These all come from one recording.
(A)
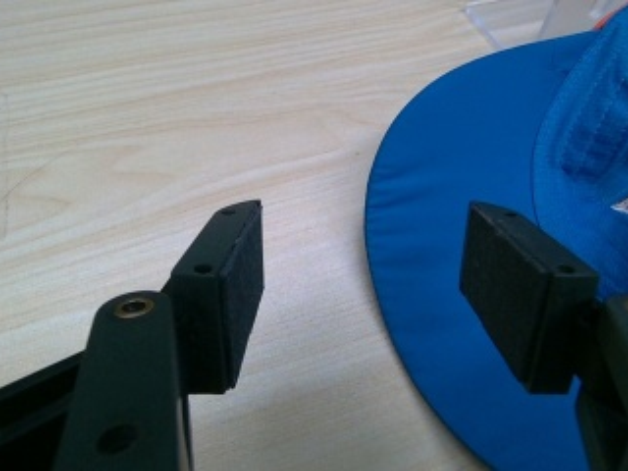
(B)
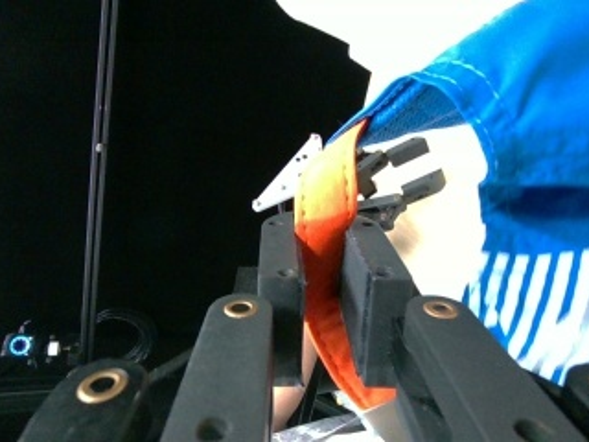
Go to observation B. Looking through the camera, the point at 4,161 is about 0.984 m away.
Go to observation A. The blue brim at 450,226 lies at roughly 0.153 m from the camera.
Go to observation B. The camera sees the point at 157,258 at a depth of 1.180 m.
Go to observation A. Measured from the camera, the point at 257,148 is 0.189 m away.
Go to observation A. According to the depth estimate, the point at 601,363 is 0.069 m from the camera.
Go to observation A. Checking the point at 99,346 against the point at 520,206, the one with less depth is the point at 99,346.
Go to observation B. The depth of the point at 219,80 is 1.113 m.
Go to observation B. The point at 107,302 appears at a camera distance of 1.162 m.
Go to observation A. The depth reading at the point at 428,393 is 0.132 m.
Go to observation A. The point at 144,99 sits 0.206 m from the camera.
